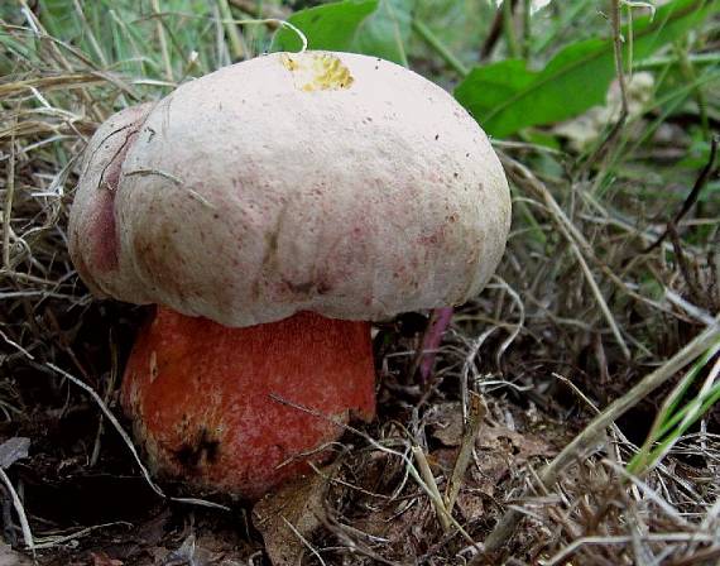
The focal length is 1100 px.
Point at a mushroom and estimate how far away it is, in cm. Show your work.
Pixel: (278, 249)
Opposite edges: (138, 439), (414, 75)
Span in the image = √((414 − 138)² + (439 − 75)²) = 457 px
Physical span ≈ 11.8 cm
Depth = focal length × physical span ÷ span in the image = 1100 × 11.8 ÷ 457 = 28.4 cm
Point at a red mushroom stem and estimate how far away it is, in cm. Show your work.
Pixel: (245, 396)
Opposite edges: (126, 411), (372, 378)
Span in the image = √((372 − 126)² + (411 − 378)²) = 248 px
Physical span ≈ 7.1 cm
Depth = focal length × physical span ÷ span in the image = 1100 × 7.1 ÷ 248 = 31.5 cm
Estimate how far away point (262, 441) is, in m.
0.311
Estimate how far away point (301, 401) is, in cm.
31.3
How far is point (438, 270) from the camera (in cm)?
28.5
